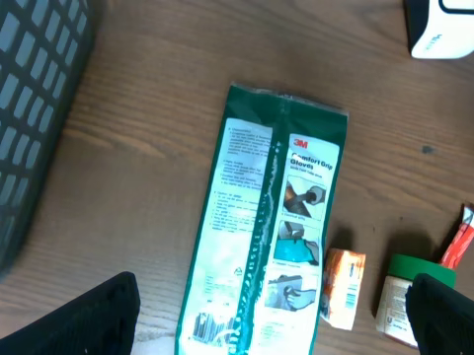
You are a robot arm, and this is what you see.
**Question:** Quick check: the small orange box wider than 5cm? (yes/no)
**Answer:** No

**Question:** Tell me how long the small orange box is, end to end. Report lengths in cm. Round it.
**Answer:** 7

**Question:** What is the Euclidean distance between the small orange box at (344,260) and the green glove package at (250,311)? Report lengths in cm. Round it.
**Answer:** 11

